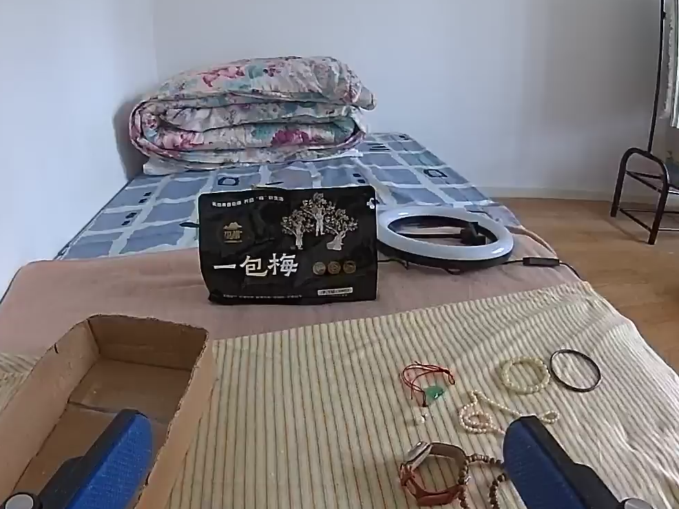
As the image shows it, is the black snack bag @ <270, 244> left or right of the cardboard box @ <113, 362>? right
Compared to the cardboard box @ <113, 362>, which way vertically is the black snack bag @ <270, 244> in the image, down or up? up
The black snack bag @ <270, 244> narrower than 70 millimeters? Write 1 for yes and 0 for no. 0
